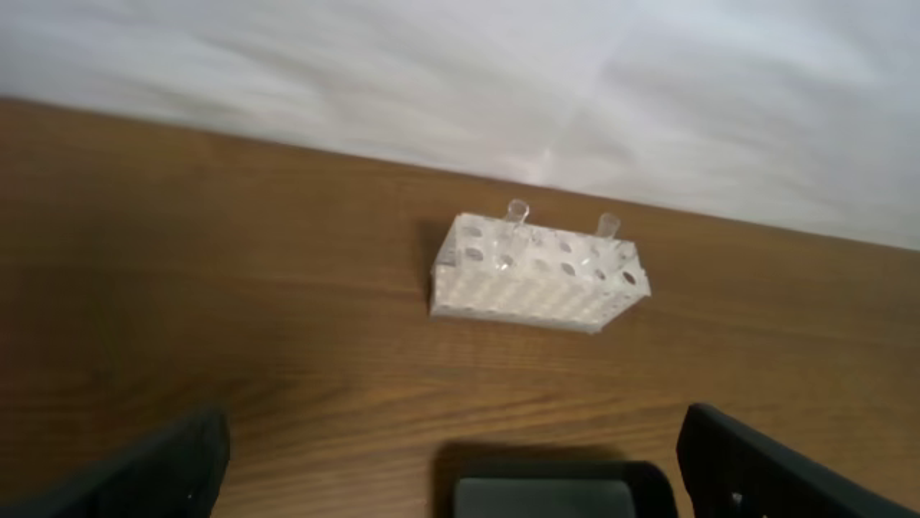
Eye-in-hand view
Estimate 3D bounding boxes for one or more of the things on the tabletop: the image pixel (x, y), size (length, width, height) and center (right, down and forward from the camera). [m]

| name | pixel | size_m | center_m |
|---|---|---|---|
| white test tube rack | [509, 269] | [0.185, 0.075, 0.090] | [0.067, 0.014, 0.445] |

